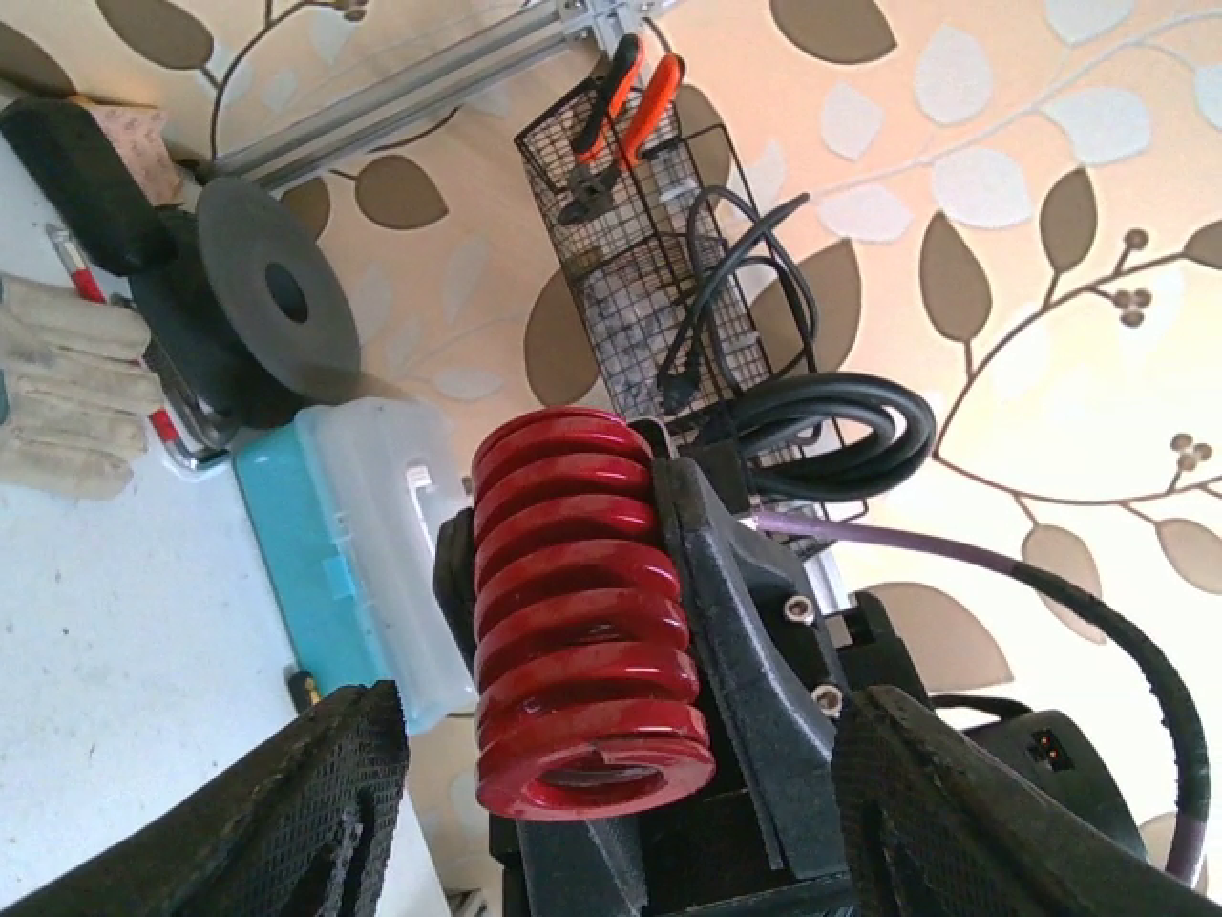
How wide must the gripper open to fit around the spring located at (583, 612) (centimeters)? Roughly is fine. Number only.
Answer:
3
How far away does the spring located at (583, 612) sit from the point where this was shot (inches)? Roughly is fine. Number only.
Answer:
4
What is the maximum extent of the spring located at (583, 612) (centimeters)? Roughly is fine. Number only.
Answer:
6
